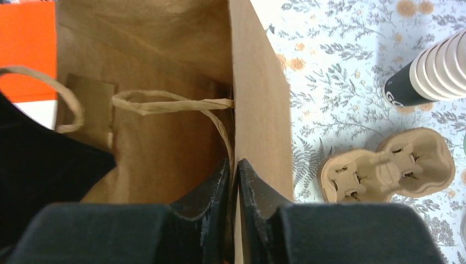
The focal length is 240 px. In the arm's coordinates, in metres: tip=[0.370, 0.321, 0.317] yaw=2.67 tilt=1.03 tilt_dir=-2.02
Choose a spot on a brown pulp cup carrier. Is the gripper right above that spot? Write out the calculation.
Brown pulp cup carrier: at (408, 170)
Going straight down, the gripper lands at: (233, 163)
Gap right in the picture ≈ 0.299 m
Gap up in the picture ≈ -0.003 m
Picture right, in the arm's axes = (cos(yaw), sin(yaw)) = (cos(2.67), sin(2.67)) = (-0.891, 0.454)
Picture up, in the arm's axes = (-sin(yaw), cos(yaw)) = (-0.454, -0.891)
Move = gap right × picture right + gap up × picture up = 0.299 × (-0.891, 0.454) + (-0.003) × (-0.454, -0.891) = (-0.265, 0.138) m
Goal = tip + move = (0.370, 0.321) + (-0.265, 0.138) = (0.105, 0.459) m
Distance to move = √((-0.265)² + 0.138²) = 0.299 m
Lined up (within 0.02 m)? 0.299 ≥ 0.02, so no
